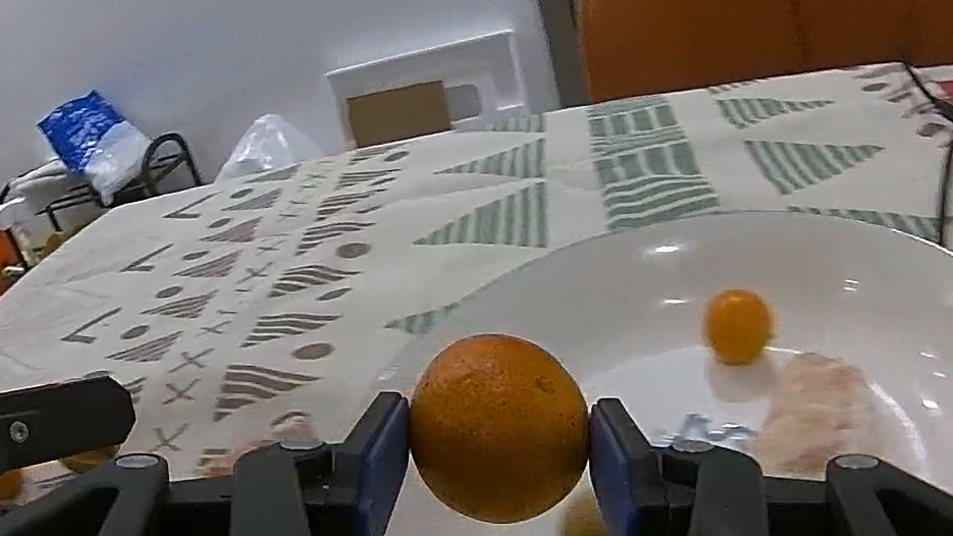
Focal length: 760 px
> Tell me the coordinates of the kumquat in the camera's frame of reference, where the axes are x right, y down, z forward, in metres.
0.079, 0.033, 0.249
